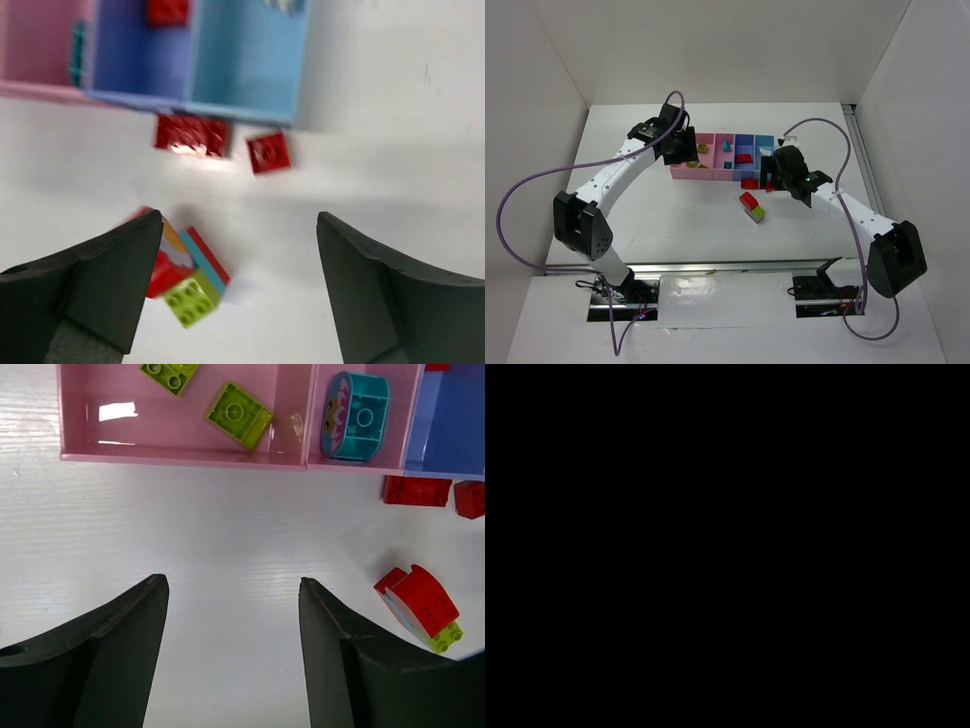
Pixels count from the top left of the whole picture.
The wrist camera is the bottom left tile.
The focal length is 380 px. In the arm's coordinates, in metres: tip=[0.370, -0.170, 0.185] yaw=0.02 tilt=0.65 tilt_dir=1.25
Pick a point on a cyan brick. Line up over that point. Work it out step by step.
Cyan brick: pixel (355, 415)
Where the gripper would land: (186, 506)
Error right in the picture ≈ 0.121 m
Error up in the picture ≈ 0.072 m
Picture right, in the arm's axes = (cos(yaw), sin(yaw)) = (cos(0.02), sin(0.02)) = (1.000, 0.020)
Picture up, in the arm's axes = (-sin(yaw), cos(yaw)) = (-0.020, 1.000)
Move = error right × picture right + error up × picture up = 0.121 × (1.000, 0.020) + 0.072 × (-0.020, 1.000) = (0.120, 0.074) m
New position = tip + move = (0.370, -0.170) + (0.120, 0.074) = (0.490, -0.096) m
Distance to move = √(0.120² + 0.074²) = 0.141 m
Already lined up (within 0.02 m)? 0.141 ≥ 0.02, so no
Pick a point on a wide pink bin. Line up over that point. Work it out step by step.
Wide pink bin: pixel (91, 386)
Where the gripper would land: (186, 506)
Error right in the picture ≈ -0.064 m
Error up in the picture ≈ 0.091 m
Picture right, in the arm's axes = (cos(yaw), sin(yaw)) = (cos(0.02), sin(0.02)) = (1.000, 0.020)
Picture up, in the arm's axes = (-sin(yaw), cos(yaw)) = (-0.020, 1.000)
Move = error right × picture right + error up × picture up = -0.064 × (1.000, 0.020) + 0.091 × (-0.020, 1.000) = (-0.066, 0.090) m
New position = tip + move = (0.370, -0.170) + (-0.066, 0.090) = (0.304, -0.080) m
Distance to move = √((-0.066)² + 0.090²) = 0.112 m
Already lined up (within 0.02 m)? 0.112 ≥ 0.02, so no
